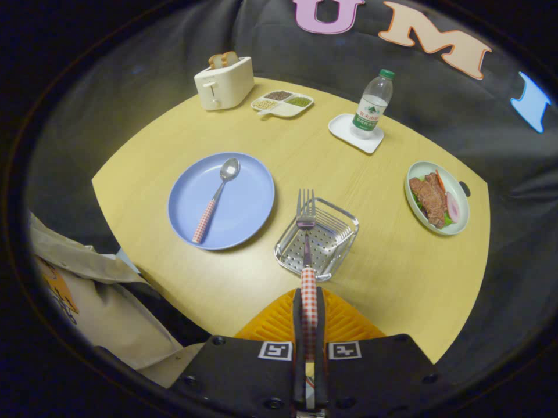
Query: Please report the distance between the lens and the counter at [401, 278]. In centimetres, please.
Result: 26.8 centimeters or so.
Query: Say which is nearer to the lens: the checked-handle spoon at [216, 198] or the steel fork at [306, 226].
Result: I'd say the steel fork.
Query: i need the depth for the spot at pixel [331, 245]
In centimetres, please.
Result: About 30.2 centimeters from the camera.
Query: Give the 3D distance separating the checked-handle spoon at [216, 198] and the counter at [401, 278]. In centimetres, please.
Result: Straight line: 38.6 centimeters.
Query: What's the straight distance from the steel fork at [306, 226] over to the round blue plate at [243, 215], in centimetres?
Result: Looks like 16.0 centimeters.
Query: Can you tell how far the spot at pixel [304, 133] is from the camera, in centimetres?
Result: I'd estimate 43.5 centimeters.
